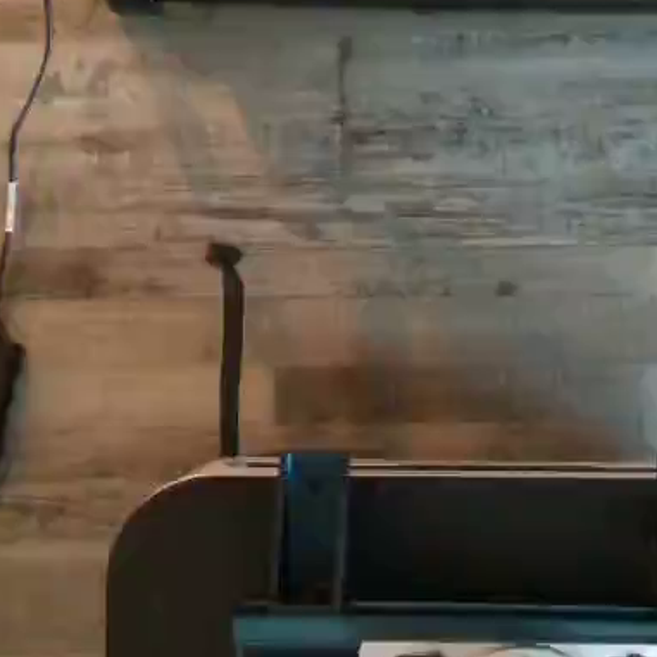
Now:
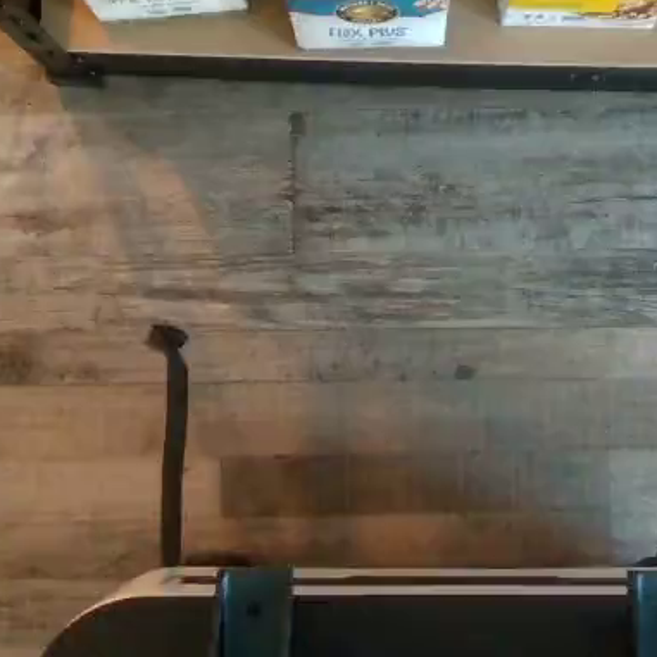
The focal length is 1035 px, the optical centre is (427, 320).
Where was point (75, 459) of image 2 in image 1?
[139, 368]
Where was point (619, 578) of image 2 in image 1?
[650, 467]
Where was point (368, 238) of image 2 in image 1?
[413, 160]
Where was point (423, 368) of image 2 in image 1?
[466, 284]
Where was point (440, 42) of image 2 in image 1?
out of view
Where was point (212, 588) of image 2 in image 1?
[275, 470]
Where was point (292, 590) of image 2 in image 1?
[348, 471]
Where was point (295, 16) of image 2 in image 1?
out of view
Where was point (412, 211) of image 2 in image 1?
[456, 133]
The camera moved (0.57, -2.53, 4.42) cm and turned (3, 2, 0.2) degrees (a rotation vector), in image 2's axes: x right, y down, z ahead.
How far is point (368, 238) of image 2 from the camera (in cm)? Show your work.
Match in image 1: (413, 160)
Lens distortion: small
With the camera's turn undone = (413, 160) rotated by (-3, -2, -0.2) degrees = (377, 215)
Disparity in y = 215 - 238 = -23 px
Pixels from centre = 215 - 320 = -105 px
Depth = (focal length * move down - pixels from centre * move ahead) / disparity = (1035 * (-2.53) - (-105) * 4.42) / (-23) = (-2618.55 - (-464.1)) / (-23) = -2154.45 / (-23) = 93.7 cm
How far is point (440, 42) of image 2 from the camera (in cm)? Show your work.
Match in image 1: out of view, so can't triangulate
Estimated depth ≈ 86.9 cm
